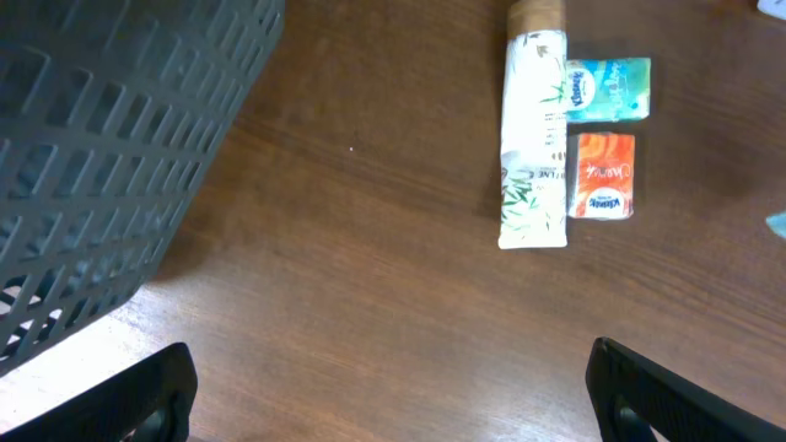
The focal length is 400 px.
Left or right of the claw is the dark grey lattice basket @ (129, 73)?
Left.
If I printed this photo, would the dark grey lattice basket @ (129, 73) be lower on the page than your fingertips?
No.
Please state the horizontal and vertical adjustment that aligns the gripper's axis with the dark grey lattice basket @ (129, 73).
Left: 0.133 metres, up: 0.052 metres.
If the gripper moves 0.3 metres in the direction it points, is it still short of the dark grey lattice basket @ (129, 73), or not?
No.
